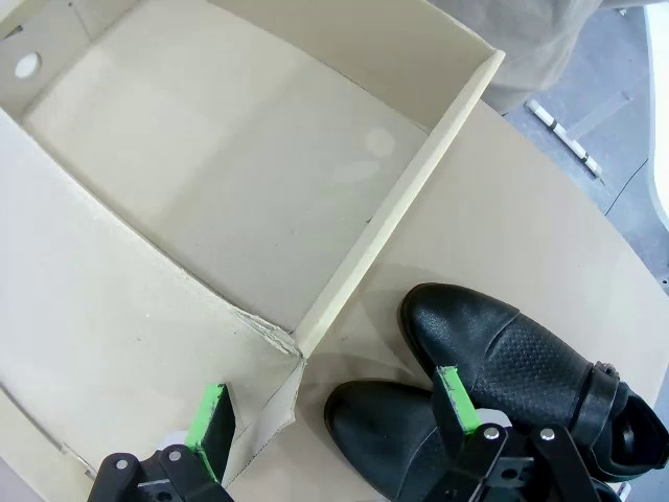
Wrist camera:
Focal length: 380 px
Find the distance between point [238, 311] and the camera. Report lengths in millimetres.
roughly 145 mm
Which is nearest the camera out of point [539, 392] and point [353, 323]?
point [539, 392]
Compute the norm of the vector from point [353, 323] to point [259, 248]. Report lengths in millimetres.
roughly 87 mm
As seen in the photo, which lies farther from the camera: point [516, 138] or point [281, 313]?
point [516, 138]
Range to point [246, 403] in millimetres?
roughly 151 mm
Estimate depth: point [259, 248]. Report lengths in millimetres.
roughly 270 mm
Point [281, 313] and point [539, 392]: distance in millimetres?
roughly 186 mm
